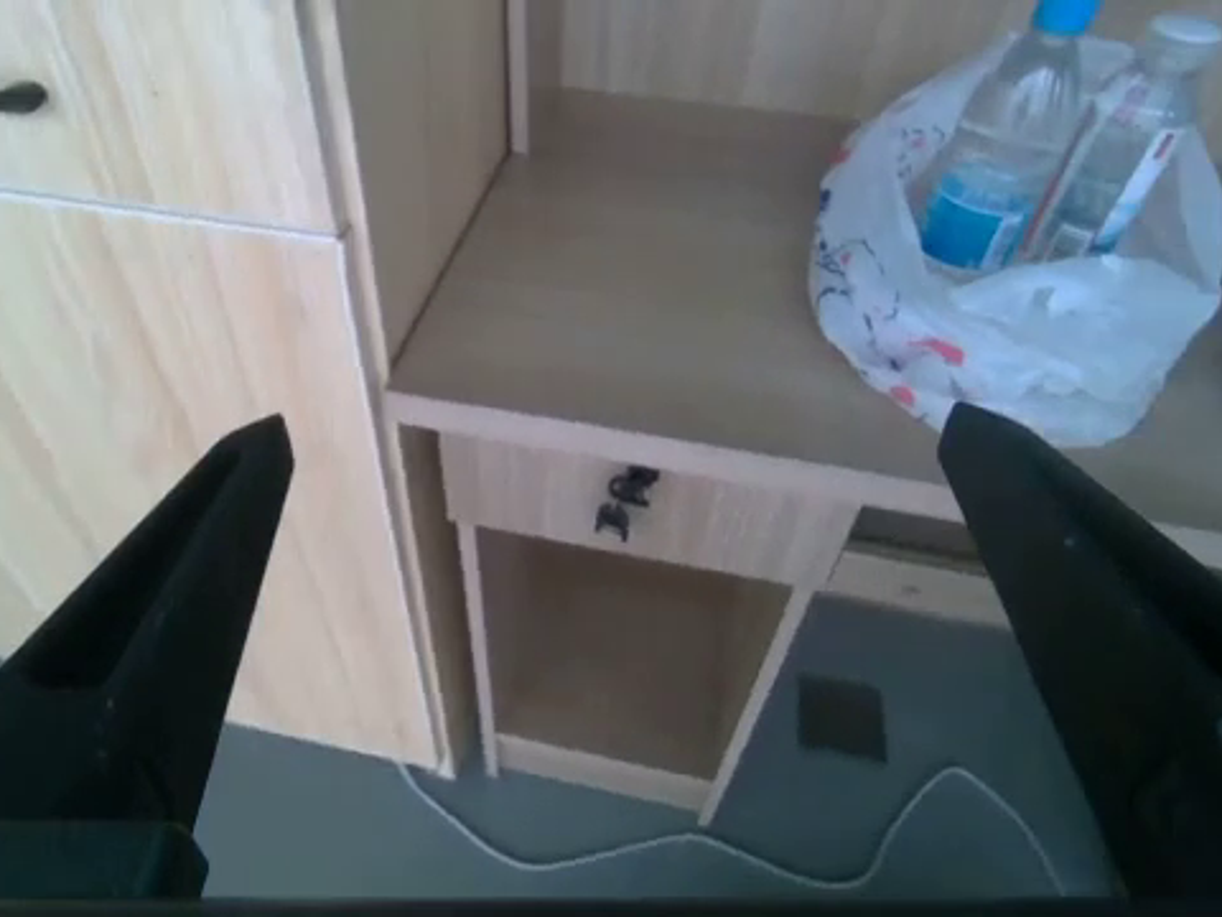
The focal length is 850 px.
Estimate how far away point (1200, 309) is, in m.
0.485
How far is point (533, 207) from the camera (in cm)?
67.7
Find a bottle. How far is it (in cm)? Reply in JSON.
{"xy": [978, 189], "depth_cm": 51.0}
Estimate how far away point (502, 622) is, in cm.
85.0
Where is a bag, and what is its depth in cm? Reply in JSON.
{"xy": [1047, 342], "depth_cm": 45.7}
